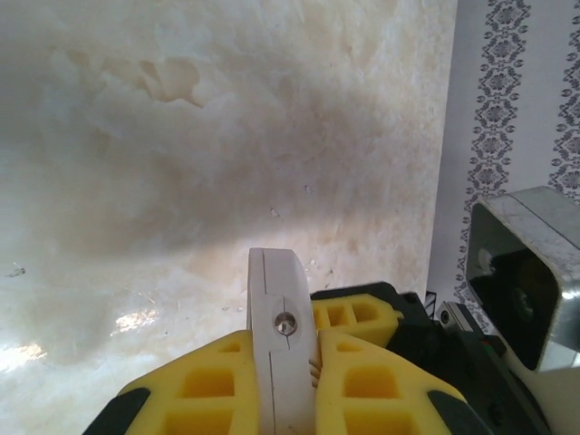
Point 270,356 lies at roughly 0.074 m from the camera.
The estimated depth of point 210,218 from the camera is 0.242 m.
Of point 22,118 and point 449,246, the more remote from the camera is point 449,246.
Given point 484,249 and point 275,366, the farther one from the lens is point 484,249.
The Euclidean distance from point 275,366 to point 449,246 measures 0.745 m.
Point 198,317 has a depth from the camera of 0.244 m.
